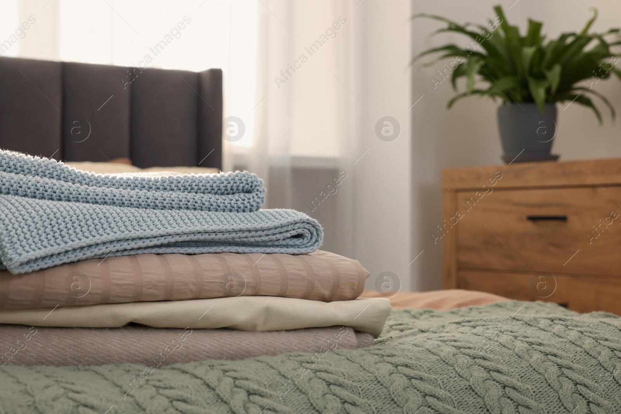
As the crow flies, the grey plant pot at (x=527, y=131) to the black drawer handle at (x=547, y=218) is 25 centimetres.
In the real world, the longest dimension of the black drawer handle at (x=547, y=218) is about 10 centimetres.
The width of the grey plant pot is 15 centimetres.
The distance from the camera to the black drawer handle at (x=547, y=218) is 176 centimetres.
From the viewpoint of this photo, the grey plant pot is 188 centimetres away.
